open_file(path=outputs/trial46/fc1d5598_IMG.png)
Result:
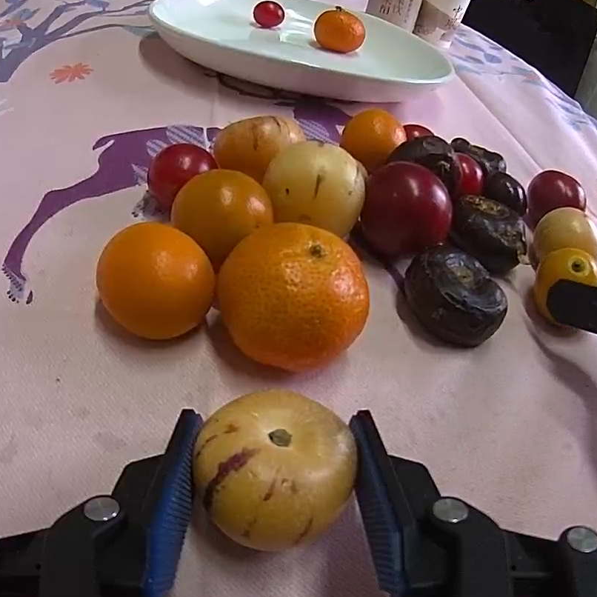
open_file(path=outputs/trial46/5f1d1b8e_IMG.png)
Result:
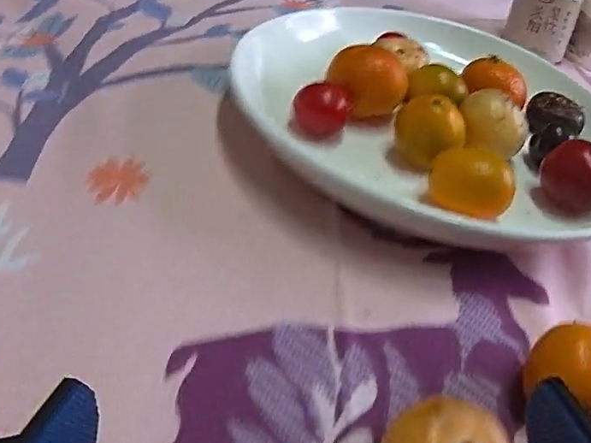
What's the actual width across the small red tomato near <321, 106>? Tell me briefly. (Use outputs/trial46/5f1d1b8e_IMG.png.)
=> The small red tomato near <321, 106> measures 30 mm across.
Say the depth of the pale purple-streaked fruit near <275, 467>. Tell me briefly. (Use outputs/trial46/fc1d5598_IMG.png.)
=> The pale purple-streaked fruit near <275, 467> has a depth from the camera of 94 mm.
